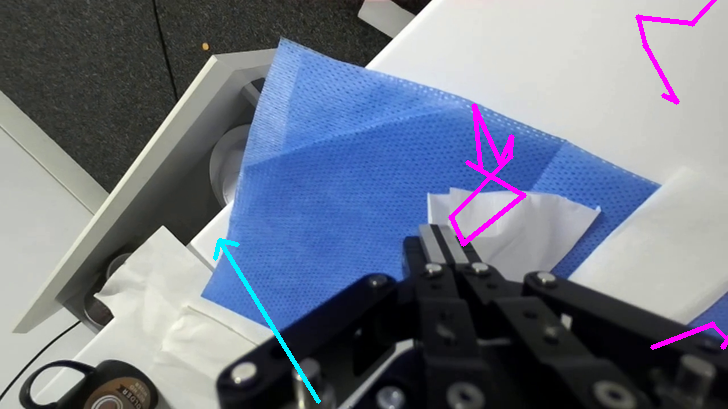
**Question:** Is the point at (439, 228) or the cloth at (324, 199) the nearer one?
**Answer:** the point at (439, 228)

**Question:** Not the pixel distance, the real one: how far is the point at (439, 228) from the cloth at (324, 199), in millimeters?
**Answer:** ~136 mm

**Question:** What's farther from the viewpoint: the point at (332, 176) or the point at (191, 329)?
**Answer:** the point at (191, 329)

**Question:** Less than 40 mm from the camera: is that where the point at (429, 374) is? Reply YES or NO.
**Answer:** NO

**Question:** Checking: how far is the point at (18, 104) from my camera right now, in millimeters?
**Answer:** ~1487 mm

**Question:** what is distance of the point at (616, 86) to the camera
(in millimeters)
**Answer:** ~223 mm

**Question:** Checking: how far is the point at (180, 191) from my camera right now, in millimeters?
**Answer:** ~573 mm

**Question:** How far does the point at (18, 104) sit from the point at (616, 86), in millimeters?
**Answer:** ~1947 mm

